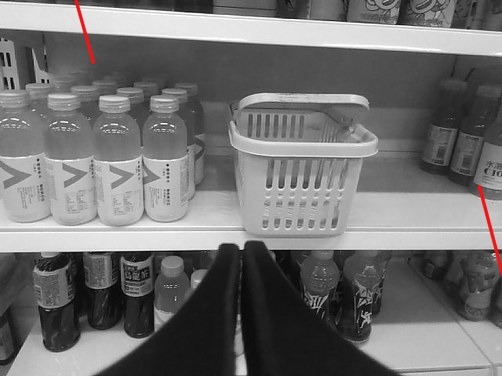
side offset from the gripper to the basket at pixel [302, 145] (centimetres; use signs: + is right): 8.0
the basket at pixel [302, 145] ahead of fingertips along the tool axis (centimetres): 35.9
